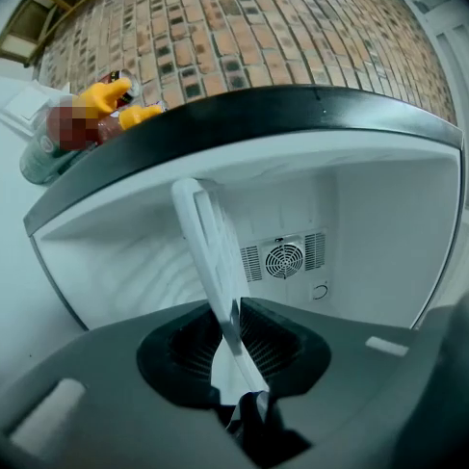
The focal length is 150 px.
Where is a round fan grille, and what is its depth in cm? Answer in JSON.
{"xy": [285, 259], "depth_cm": 29.5}
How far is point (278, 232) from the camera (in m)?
0.277
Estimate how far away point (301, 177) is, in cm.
23.9
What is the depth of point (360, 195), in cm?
18.7
